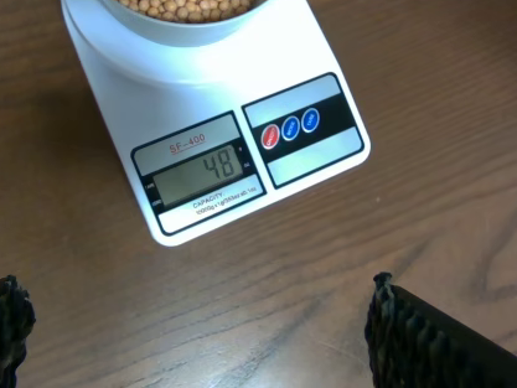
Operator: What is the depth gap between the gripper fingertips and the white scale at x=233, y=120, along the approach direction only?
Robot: 16.3cm
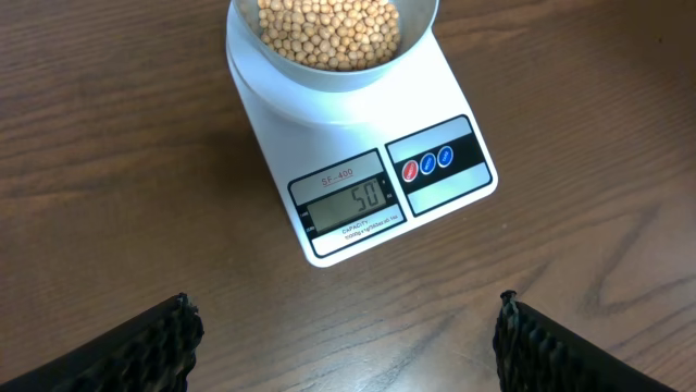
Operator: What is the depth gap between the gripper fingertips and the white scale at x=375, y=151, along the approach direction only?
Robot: 16.5cm
